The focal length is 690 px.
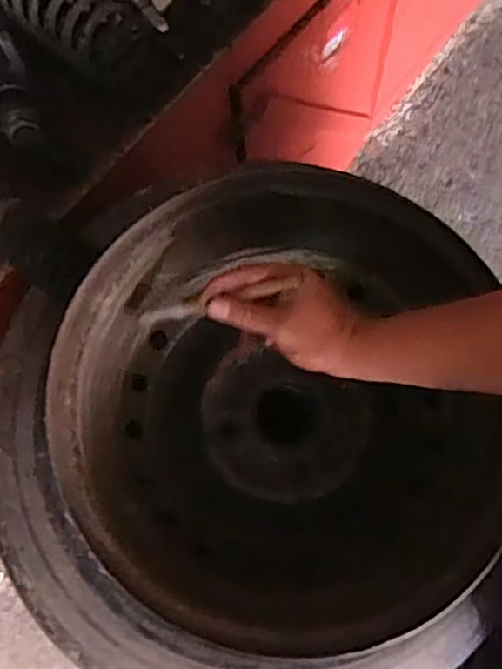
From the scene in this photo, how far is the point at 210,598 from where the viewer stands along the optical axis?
0.522 meters

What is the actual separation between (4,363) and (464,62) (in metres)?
1.394

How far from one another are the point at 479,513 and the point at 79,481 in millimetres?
345

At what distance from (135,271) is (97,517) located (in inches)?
7.73

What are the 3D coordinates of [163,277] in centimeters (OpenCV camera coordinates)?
(-7.7, -5.1, 62.9)

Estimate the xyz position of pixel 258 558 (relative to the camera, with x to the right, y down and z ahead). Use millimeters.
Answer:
(7, 192, 604)

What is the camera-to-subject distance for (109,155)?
0.791 m

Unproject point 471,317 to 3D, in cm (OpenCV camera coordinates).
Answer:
(15.1, -1.2, 46.5)

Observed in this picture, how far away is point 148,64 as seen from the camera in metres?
0.821

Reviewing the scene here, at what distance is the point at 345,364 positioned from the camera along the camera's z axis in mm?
518

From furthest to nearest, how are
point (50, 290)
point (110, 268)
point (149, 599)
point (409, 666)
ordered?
point (50, 290) > point (409, 666) > point (110, 268) > point (149, 599)

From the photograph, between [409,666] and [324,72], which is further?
[324,72]

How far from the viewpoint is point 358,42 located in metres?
1.176

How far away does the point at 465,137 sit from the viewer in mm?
1568

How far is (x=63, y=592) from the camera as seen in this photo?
63.9 cm

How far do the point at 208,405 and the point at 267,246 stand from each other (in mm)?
159

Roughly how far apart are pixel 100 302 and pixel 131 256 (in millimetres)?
45

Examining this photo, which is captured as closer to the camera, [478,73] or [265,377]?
[265,377]

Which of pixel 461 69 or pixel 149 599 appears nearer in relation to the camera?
pixel 149 599

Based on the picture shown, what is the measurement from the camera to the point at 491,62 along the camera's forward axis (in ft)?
5.416

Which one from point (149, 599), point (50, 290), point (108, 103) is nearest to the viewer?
point (149, 599)

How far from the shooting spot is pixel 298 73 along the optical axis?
102.9 cm
